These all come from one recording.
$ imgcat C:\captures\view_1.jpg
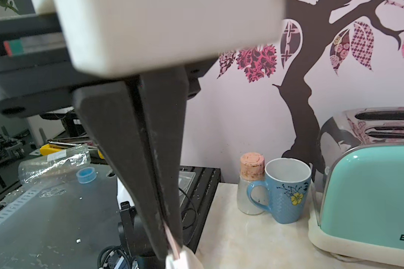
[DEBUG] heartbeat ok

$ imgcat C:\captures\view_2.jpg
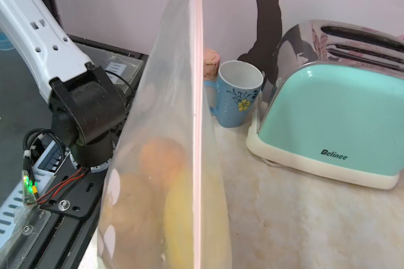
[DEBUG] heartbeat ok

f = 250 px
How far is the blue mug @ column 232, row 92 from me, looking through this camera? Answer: about 43.3 cm
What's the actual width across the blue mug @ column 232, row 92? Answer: about 6.9 cm
